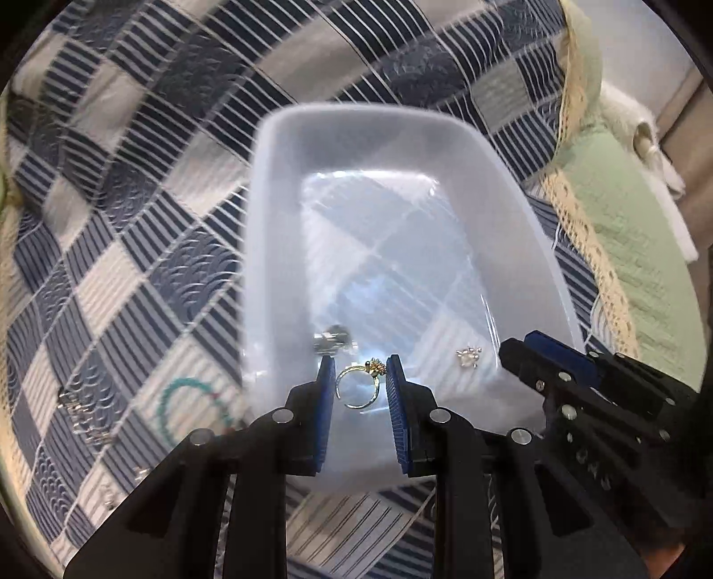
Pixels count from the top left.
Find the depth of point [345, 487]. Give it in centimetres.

9.8 cm

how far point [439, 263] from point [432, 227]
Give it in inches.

1.6 in

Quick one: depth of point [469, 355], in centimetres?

19.9 cm

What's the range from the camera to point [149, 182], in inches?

8.1 in

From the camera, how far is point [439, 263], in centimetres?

23.1 cm

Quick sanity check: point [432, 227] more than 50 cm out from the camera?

no

